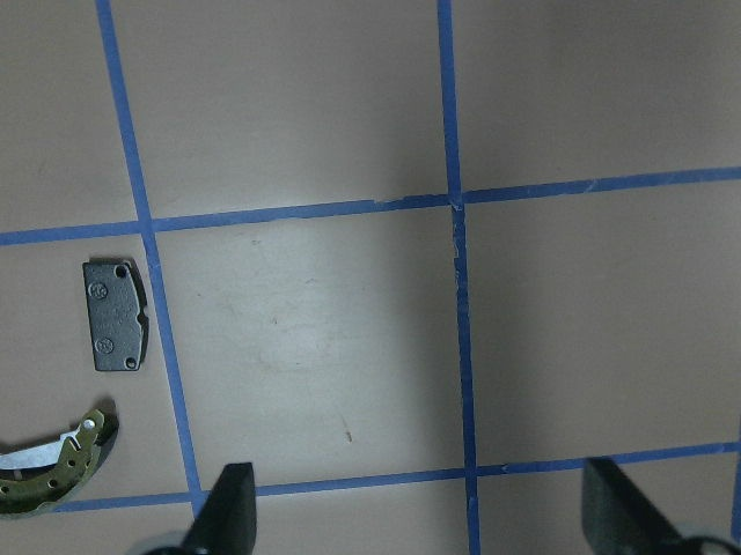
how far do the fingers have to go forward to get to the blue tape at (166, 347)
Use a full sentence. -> Measured along the approach axis, the fingertips are short of the blue tape at (166, 347) by 27.4 centimetres.
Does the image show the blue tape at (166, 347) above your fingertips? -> Yes.
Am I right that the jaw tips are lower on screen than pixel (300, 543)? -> No.
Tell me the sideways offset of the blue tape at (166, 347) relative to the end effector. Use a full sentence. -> The left-right offset of the blue tape at (166, 347) with respect to the end effector is 18.4 centimetres to the left.
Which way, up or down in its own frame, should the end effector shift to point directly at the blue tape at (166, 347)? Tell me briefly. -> Move down.
